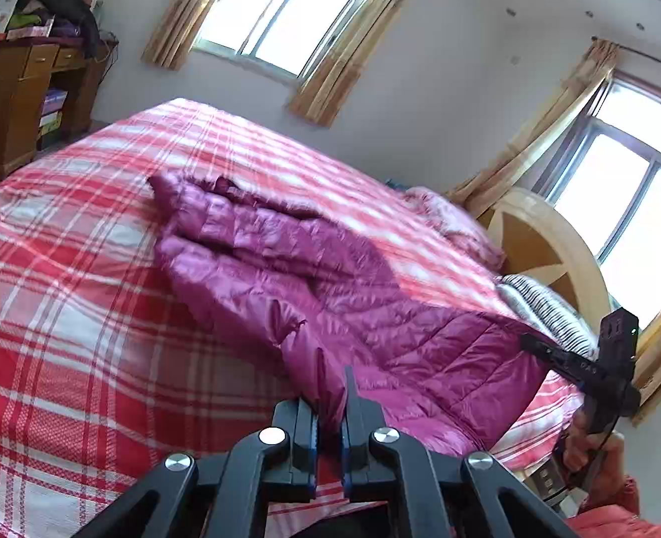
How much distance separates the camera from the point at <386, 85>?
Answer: It's 78.0 inches away.
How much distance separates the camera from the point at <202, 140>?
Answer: It's 29.8 inches away.
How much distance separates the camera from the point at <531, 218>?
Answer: It's 55.1 inches away.
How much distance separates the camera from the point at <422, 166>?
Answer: It's 95.7 inches away.
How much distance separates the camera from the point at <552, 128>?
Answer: It's 43.6 inches away.
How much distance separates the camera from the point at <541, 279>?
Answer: It's 50.5 inches away.
